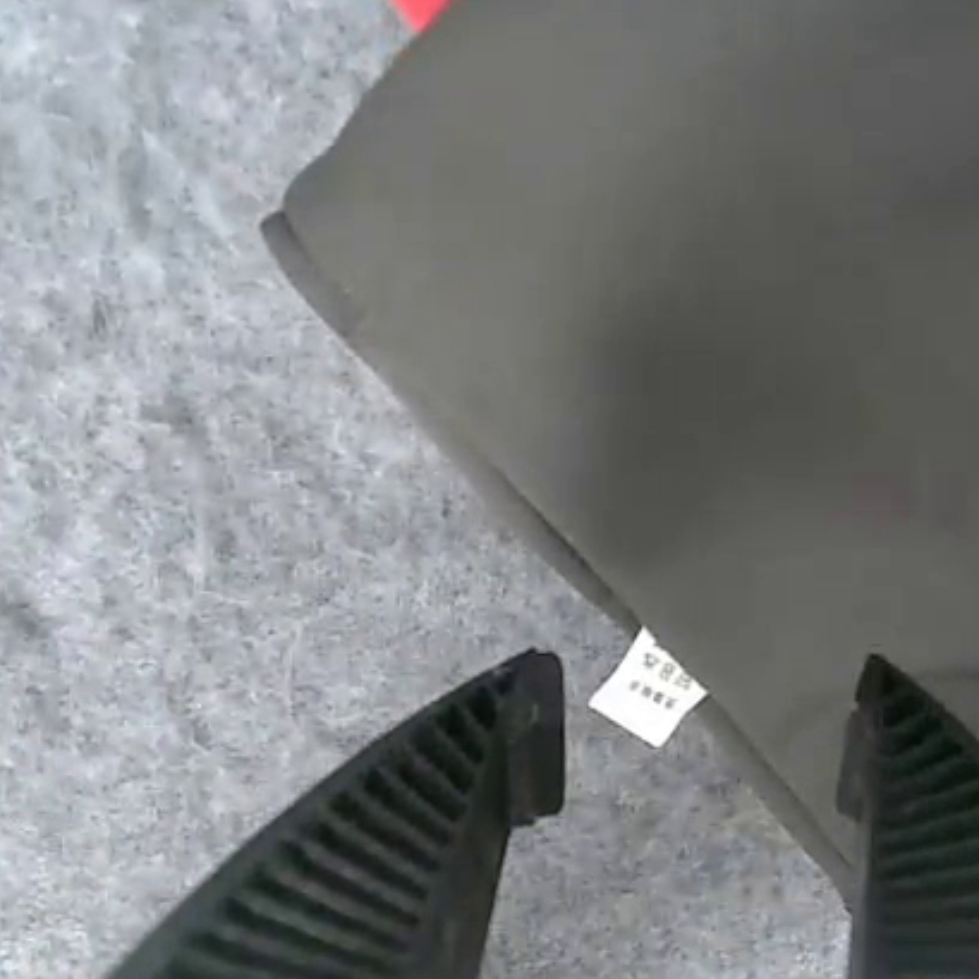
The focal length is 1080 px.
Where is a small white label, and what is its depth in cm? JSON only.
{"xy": [652, 690], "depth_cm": 15.6}
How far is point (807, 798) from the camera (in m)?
0.17
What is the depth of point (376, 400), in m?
0.20
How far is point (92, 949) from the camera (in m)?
0.24
